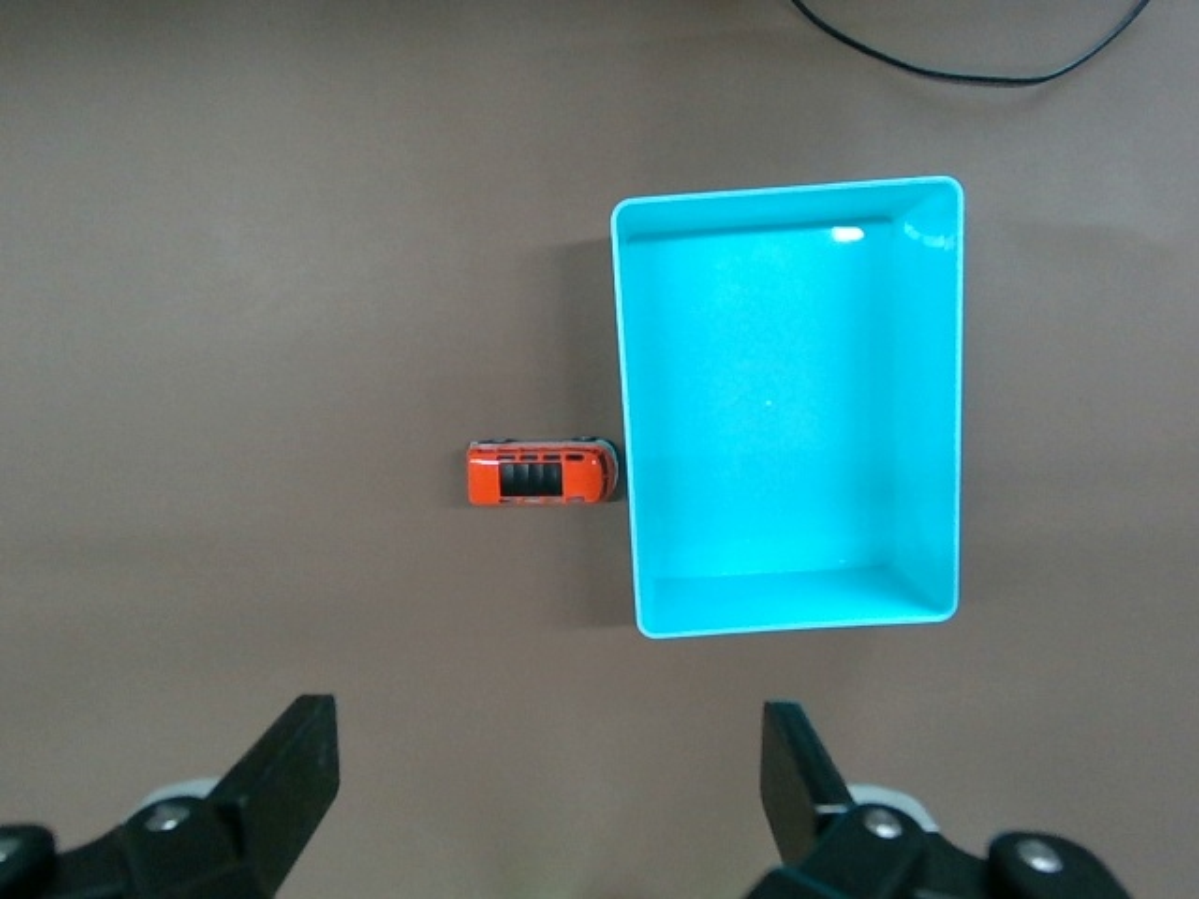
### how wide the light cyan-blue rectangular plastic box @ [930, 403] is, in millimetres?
I'd say 260 millimetres.

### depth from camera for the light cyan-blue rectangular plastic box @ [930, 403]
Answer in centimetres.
Approximately 53.6 centimetres.

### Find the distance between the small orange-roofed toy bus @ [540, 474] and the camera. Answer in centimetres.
Maybe 57.6 centimetres.

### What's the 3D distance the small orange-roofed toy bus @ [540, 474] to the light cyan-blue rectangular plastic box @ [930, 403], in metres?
Around 0.300 metres.

